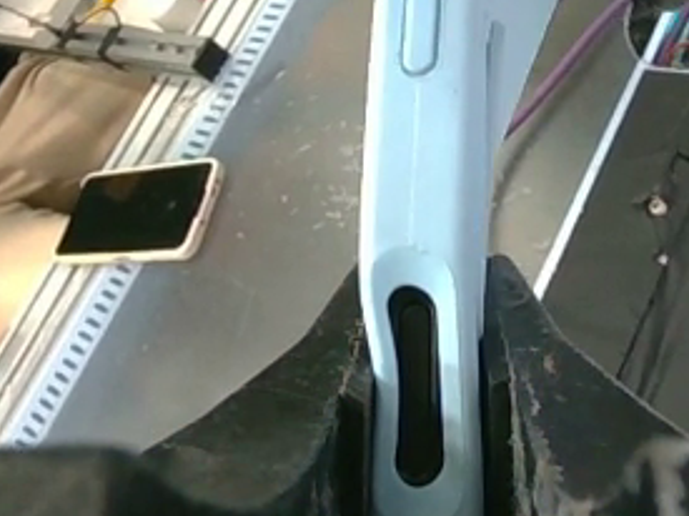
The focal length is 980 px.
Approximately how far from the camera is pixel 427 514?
9.8cm

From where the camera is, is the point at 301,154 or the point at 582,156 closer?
the point at 582,156

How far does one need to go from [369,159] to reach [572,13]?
1.721 feet

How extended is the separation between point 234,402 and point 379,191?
1.00 inches

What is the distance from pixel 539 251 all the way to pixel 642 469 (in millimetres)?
507

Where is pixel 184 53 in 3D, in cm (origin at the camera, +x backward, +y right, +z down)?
(-80.7, -13.0, -16.8)

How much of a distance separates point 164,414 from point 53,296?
7.77 inches

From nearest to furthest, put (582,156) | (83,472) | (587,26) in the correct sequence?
(83,472) < (582,156) < (587,26)

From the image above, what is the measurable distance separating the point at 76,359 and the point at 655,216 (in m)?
0.452

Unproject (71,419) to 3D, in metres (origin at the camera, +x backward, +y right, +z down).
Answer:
(-0.727, -0.190, 0.112)

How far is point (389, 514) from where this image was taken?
99mm

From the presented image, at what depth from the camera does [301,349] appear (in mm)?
106

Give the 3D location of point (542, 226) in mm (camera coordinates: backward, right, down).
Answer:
(-539, 110, -17)

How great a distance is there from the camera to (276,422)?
8.7cm

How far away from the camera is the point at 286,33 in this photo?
2.537 ft

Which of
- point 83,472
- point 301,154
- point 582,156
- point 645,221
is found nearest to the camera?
point 83,472

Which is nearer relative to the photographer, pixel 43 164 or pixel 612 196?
pixel 612 196

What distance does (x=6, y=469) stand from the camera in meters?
0.036

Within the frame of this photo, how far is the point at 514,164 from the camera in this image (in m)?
0.571

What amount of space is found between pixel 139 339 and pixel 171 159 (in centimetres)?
15.6

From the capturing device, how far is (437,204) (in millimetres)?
100

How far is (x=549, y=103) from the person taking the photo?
0.572m
